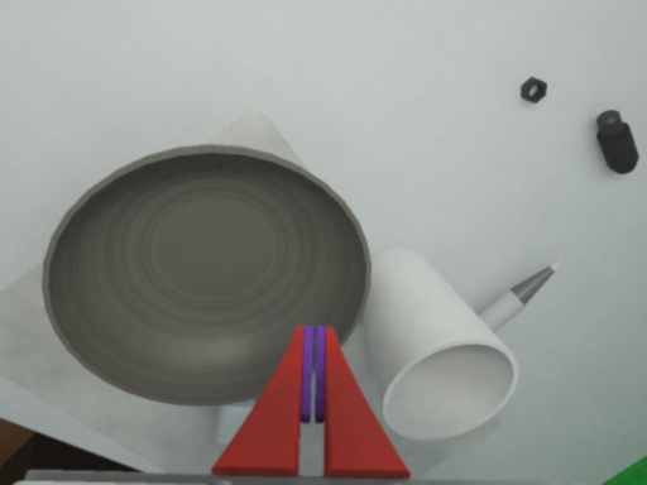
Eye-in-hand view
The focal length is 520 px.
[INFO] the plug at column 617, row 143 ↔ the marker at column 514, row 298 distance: 5.0 in
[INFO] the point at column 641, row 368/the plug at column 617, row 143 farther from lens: the point at column 641, row 368
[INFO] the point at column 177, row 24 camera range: 10.1 in
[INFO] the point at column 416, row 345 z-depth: 10.6 in
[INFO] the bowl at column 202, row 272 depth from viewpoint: 12.9 in
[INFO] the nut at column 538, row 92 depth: 12.2 in
